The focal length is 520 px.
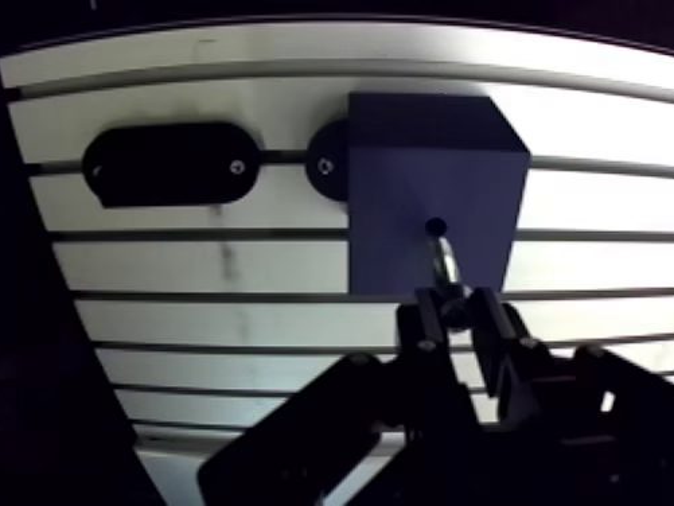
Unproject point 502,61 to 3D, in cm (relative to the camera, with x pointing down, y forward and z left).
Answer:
(-9.8, 24.1, -8.3)

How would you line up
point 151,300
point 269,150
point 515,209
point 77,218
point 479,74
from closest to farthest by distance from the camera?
point 515,209
point 479,74
point 269,150
point 77,218
point 151,300

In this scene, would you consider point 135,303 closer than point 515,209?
No

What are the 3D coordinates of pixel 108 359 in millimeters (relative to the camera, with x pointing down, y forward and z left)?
(84, 376, 182)

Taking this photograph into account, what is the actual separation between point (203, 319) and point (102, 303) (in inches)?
2.99

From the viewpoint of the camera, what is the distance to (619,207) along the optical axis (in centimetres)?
29.0

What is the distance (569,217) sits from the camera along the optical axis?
0.30m

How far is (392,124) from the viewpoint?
219mm

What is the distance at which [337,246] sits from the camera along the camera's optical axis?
31.0 centimetres

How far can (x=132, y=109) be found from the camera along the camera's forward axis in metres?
0.26

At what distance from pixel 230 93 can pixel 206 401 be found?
25.7 cm

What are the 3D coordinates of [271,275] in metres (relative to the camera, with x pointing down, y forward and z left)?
(0.014, 0.323, 0.041)

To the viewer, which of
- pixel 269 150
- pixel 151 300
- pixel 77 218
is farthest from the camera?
pixel 151 300

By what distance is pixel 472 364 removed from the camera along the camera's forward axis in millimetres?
373

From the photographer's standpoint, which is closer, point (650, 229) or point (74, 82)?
point (74, 82)

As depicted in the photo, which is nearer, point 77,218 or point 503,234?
point 503,234

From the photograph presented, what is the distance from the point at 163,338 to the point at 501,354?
0.28 m

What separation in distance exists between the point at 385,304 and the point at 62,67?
24.8cm

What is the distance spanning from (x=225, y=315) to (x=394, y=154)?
0.19 meters

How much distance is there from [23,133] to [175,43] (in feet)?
0.38

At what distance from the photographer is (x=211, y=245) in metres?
0.31

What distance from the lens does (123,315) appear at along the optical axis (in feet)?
1.14

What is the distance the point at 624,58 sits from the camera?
0.23 m
